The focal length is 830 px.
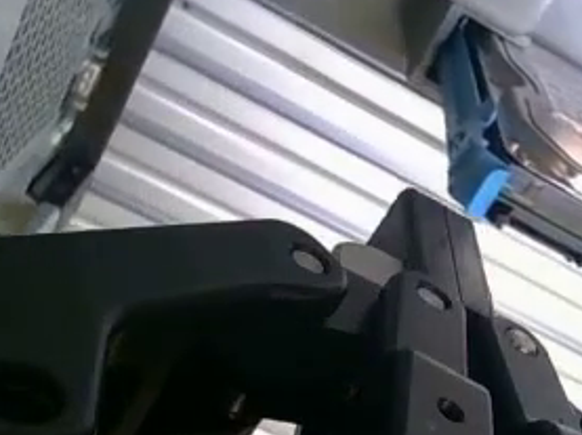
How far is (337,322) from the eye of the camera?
0.363 feet

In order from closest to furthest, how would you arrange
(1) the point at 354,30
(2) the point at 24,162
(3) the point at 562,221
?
(3) the point at 562,221 < (2) the point at 24,162 < (1) the point at 354,30

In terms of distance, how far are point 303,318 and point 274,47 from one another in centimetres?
27.2

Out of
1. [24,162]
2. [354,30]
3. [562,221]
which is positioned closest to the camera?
[562,221]

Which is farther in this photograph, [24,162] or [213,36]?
[213,36]

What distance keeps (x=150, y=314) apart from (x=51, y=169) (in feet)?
0.931

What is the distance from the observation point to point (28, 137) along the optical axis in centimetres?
30.3

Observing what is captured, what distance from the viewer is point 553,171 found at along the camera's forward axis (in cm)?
21.7

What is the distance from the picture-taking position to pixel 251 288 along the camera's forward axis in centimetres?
10.0

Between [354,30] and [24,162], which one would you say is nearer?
[24,162]

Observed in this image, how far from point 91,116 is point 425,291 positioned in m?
0.274

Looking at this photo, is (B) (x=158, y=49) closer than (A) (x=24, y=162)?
No

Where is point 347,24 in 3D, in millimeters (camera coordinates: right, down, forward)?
(24, -81, 353)

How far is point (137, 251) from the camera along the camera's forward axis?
98 mm

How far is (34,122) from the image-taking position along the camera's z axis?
0.299 metres

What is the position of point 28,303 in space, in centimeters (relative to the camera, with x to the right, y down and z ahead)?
(-2.5, 0.8, 8.3)

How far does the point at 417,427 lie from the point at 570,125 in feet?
0.622

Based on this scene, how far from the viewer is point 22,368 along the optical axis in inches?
2.97

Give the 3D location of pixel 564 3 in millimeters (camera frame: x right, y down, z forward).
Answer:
(112, -88, 333)

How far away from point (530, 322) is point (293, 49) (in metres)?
0.184

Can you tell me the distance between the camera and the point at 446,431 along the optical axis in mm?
85

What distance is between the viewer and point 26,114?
0.282 meters
